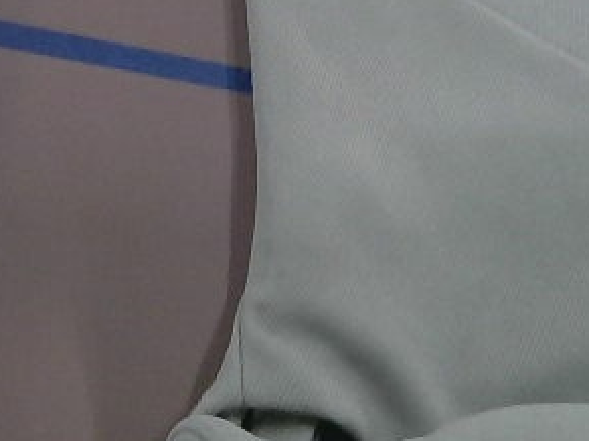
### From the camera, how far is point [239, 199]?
35 centimetres.

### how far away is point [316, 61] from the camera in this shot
36 centimetres.

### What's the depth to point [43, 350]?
33 centimetres.

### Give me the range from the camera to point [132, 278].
34 centimetres.

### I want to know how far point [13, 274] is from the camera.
33 centimetres.

